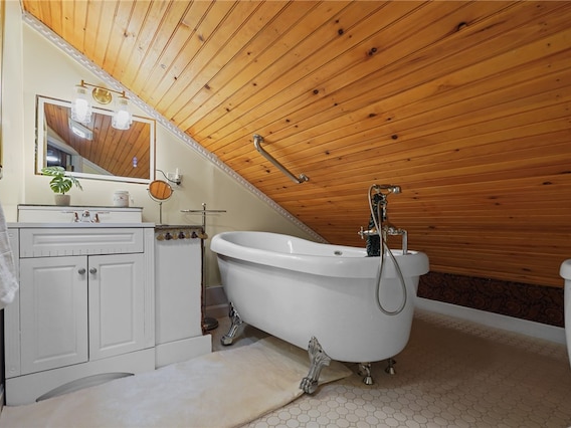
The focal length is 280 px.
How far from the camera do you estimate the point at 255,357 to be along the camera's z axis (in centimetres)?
167

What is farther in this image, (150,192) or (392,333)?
(150,192)

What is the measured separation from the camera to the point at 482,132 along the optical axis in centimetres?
125

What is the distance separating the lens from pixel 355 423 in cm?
116

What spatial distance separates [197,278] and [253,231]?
1.10 m

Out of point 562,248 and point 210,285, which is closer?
point 562,248

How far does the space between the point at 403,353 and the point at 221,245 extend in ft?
4.39

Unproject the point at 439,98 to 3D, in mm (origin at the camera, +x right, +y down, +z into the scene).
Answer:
(646, -483, 1200)

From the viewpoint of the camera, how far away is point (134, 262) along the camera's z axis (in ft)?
4.98

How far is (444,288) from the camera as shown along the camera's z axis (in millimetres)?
2432

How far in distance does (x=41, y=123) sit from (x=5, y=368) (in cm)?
155

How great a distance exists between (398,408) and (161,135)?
96.3 inches

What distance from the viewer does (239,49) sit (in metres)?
1.38

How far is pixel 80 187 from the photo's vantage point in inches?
79.8

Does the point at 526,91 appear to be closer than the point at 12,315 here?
Yes

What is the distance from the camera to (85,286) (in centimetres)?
138

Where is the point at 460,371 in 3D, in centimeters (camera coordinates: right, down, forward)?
(95, 85, 155)

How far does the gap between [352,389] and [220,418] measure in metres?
0.63

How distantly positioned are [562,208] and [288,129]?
148 centimetres

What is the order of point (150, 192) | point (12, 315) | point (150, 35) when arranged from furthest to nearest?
point (150, 192)
point (150, 35)
point (12, 315)

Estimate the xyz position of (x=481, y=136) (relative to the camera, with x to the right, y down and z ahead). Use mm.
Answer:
(861, -344, 1265)

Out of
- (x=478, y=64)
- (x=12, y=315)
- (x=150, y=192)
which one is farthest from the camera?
(x=150, y=192)

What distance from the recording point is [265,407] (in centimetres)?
123
